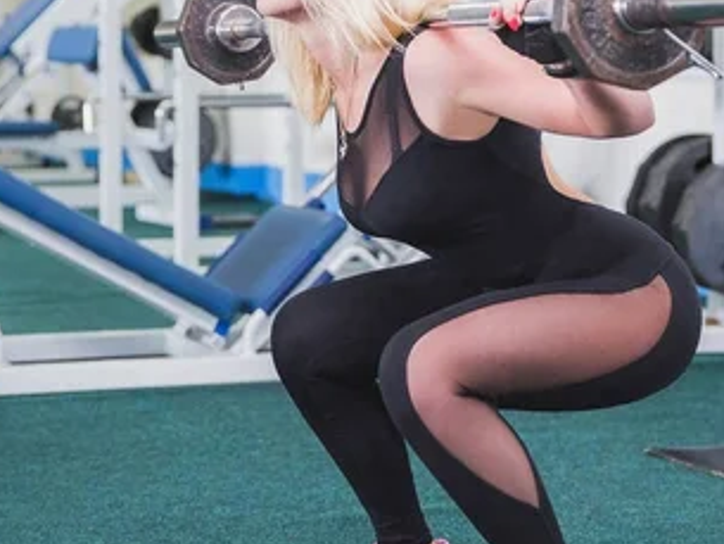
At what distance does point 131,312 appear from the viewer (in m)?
5.29

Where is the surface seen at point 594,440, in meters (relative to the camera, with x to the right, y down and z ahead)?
(0.44, 0.32, 3.39)

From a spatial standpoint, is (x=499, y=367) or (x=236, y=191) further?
(x=236, y=191)

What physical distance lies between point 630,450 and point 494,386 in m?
1.44

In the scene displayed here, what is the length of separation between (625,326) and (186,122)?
301 cm

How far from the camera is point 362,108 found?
2044mm

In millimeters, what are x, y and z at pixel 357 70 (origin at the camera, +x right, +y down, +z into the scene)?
(-5, -232, 2056)

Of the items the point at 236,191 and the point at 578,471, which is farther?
the point at 236,191

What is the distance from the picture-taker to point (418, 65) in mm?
1920

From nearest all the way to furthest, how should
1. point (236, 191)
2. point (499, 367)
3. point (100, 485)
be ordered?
point (499, 367) < point (100, 485) < point (236, 191)

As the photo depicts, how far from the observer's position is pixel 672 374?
1988 mm

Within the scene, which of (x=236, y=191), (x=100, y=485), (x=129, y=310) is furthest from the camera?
(x=236, y=191)

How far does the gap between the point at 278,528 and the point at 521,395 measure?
0.89 m

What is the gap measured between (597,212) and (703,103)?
11.1 feet

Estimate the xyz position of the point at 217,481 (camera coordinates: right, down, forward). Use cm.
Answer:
(-25, 36, 309)

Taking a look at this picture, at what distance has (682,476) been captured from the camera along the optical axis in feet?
10.1

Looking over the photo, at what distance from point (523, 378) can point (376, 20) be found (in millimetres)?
423

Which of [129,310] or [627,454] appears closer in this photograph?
[627,454]

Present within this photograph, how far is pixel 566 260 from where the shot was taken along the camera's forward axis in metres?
2.00

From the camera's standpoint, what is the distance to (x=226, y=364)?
13.0ft

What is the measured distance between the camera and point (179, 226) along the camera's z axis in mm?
4904

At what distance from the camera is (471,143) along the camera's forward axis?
6.36ft

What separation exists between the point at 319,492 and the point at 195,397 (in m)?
0.95
